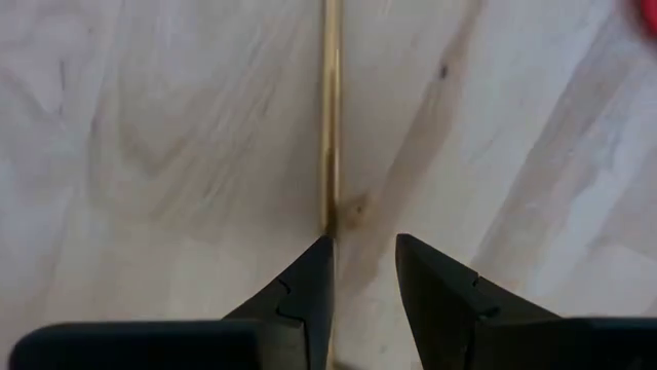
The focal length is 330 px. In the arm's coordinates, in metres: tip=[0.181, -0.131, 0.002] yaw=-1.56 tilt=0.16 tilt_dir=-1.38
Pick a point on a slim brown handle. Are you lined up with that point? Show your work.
Slim brown handle: pixel (329, 113)
Going straight down, the gripper lands at: (352, 228)
Gap right in the picture ≈ -0.009 m
Gap up in the picture ≈ 0.042 m
Picture right, in the arm's axes = (cos(yaw), sin(yaw)) = (cos(-1.56), sin(-1.56)) = (0.011, -1.000)
Picture up, in the arm's axes = (-sin(yaw), cos(yaw)) = (1.000, 0.011)
Move = gap right · picture right + gap up · picture up = -0.009 · (0.011, -1.000) + 0.042 · (1.000, 0.011) = (0.042, 0.009) m
New position = tip + move = (0.181, -0.131) + (0.042, 0.009) = (0.223, -0.122) m
Length of the move = √(0.042² + 0.009²) = 0.043 m
Lined up (within 0.02 m)? 0.043 ≥ 0.02, so no
